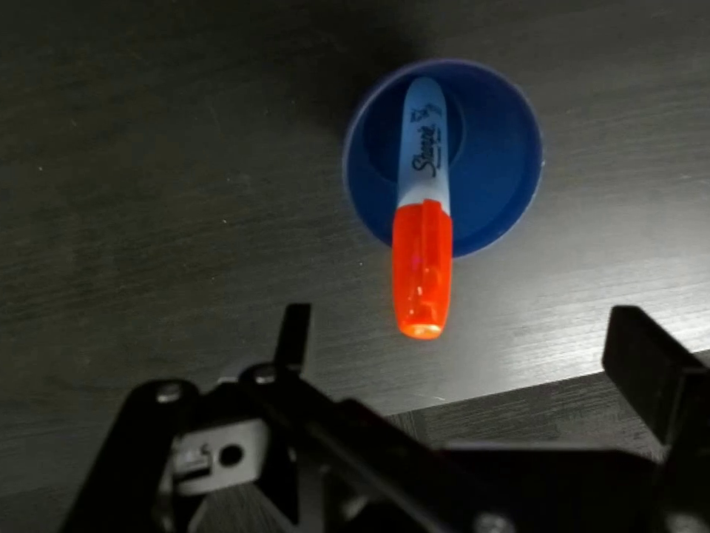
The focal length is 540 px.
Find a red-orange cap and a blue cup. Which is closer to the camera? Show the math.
Red-orange cap: at (424, 223), depth ≈ 19.5 cm
Blue cup: at (495, 154), depth ≈ 23.9 cm
Compare the depths: 19.5 < 23.9
Closer to the camera: red-orange cap
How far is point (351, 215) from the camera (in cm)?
29.1
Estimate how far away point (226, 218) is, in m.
0.287
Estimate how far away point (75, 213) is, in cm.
28.1
